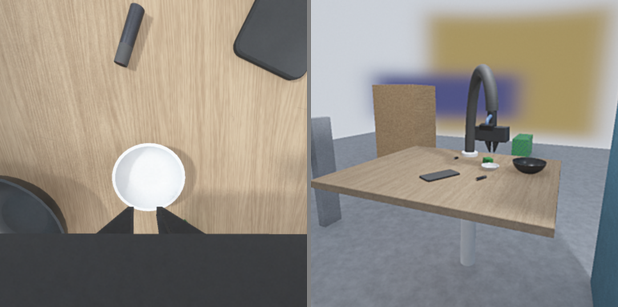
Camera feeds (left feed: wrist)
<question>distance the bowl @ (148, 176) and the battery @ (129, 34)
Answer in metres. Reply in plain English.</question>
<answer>The actual distance between the bowl @ (148, 176) and the battery @ (129, 34) is close to 0.145 m.</answer>
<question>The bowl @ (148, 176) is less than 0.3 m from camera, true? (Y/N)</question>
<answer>Y</answer>
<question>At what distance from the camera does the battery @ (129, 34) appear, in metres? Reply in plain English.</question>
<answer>Seen from the camera, the battery @ (129, 34) lies at a depth of 0.151 m.</answer>
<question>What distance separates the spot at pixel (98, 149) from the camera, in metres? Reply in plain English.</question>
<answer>The depth of the spot at pixel (98, 149) is 0.189 m.</answer>
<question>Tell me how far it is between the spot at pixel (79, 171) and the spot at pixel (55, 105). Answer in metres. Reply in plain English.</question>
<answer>Measured point to point, the spot at pixel (79, 171) and the spot at pixel (55, 105) are 0.079 m apart.</answer>
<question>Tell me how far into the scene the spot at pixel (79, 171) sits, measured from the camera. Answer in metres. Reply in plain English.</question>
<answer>The spot at pixel (79, 171) is at a depth of 0.194 m.</answer>
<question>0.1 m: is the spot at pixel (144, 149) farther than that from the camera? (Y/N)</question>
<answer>Y</answer>
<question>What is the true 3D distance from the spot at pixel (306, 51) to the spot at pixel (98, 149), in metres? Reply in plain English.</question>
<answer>From the spot at pixel (306, 51) to the spot at pixel (98, 149) it is 0.228 m.</answer>
